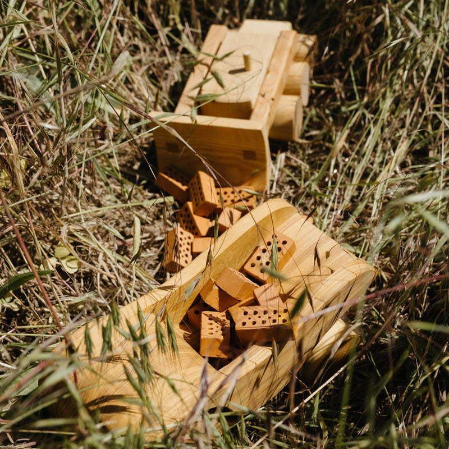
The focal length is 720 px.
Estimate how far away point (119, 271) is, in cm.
52.8
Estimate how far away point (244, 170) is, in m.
0.585
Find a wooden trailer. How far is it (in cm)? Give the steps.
Pixel: (239, 102)
Edge pixels: (187, 174), (292, 30)
Apparent span = √((292 - 187)² + (174 - 30)²) = 178 px
Actual span ≈ 14.6 cm
Depth = focal length × actual span / apparent span = 720 × 14.6 / 178 = 59.1 cm
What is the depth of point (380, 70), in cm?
62.7
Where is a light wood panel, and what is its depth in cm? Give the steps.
Pixel: (217, 148)
Edge pixels: (154, 137), (269, 158)
Apparent span = √((269 - 154)² + (158 - 137)²) = 117 px
Actual span ≈ 9.3 cm
Depth = focal length × actual span / apparent span = 720 × 9.3 / 117 = 57.2 cm
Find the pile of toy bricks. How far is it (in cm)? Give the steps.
Pixel: (243, 304)
Edge pixels: (202, 354), (294, 242)
Apparent span = √((294 - 202)² + (354 - 242)²) = 145 px
Actual span ≈ 9.3 cm
Depth = focal length × actual span / apparent span = 720 × 9.3 / 145 = 46.2 cm
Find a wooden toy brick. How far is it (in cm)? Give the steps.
Pixel: (262, 324)
Edge pixels: (235, 324), (291, 325)
Apparent span = √((291 - 235)² + (325 - 324)²) = 56 px
Actual span ≈ 3.4 cm
Depth = focal length × actual span / apparent span = 720 × 3.4 / 56 = 43.7 cm
